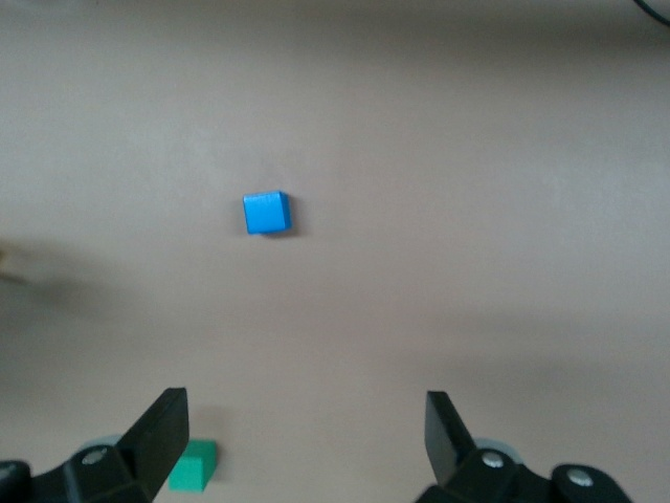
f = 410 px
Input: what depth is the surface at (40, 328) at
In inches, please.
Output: 23.3 in
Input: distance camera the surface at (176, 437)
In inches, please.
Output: 5.5 in
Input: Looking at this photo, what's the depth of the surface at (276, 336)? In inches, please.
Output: 22.5 in
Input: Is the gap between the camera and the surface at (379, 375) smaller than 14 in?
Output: no
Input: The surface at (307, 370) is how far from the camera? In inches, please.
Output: 22.6 in
